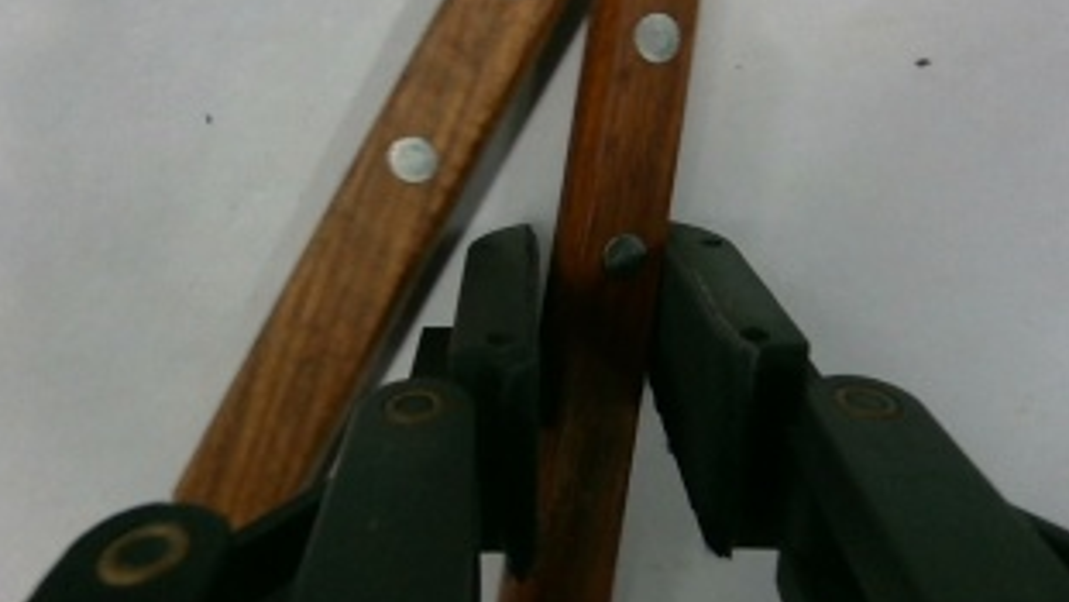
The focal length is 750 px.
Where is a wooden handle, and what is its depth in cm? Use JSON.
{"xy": [372, 242], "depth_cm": 9.7}
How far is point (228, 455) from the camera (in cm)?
8.9
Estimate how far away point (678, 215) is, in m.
0.105
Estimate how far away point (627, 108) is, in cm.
8.0
